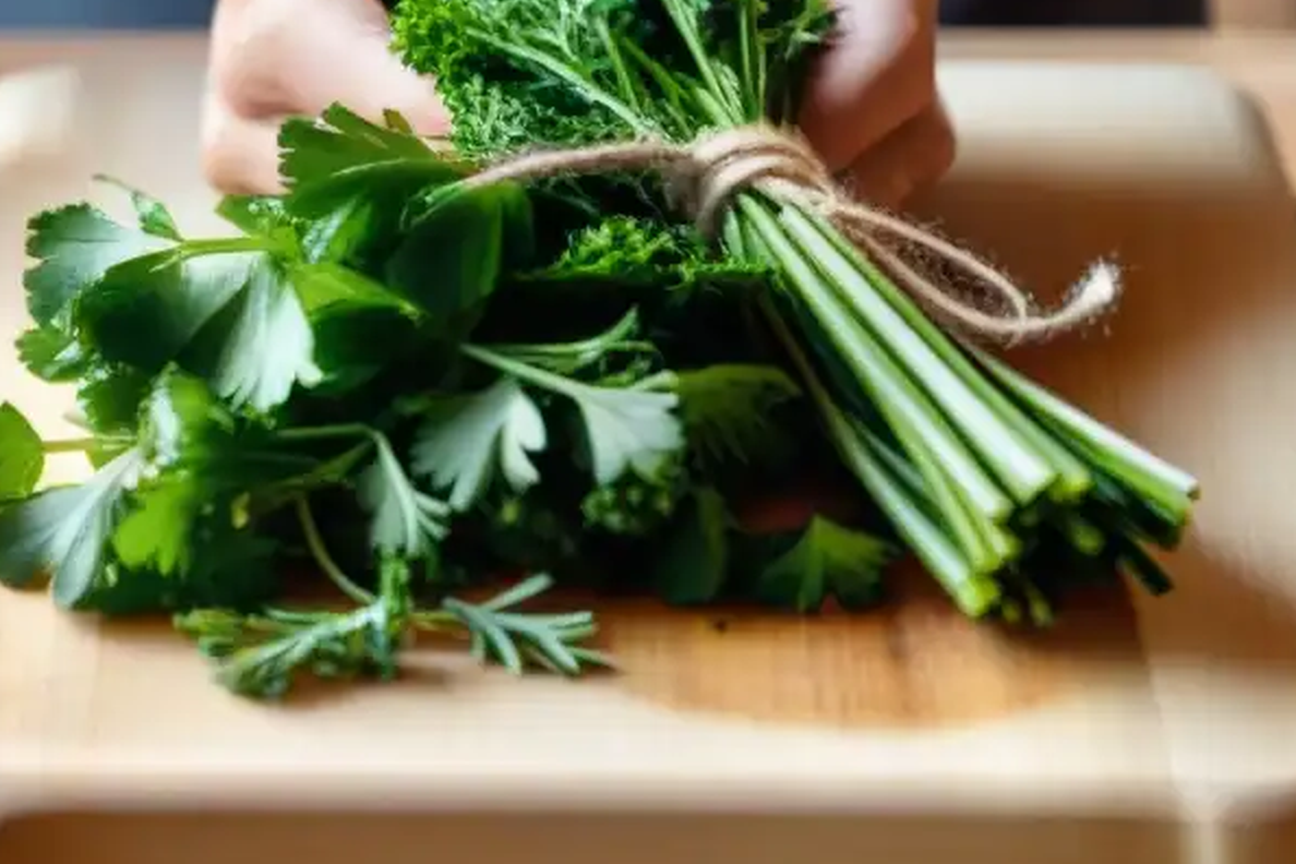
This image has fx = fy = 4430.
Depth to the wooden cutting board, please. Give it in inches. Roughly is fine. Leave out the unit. 38
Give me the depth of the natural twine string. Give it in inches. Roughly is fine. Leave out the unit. 41
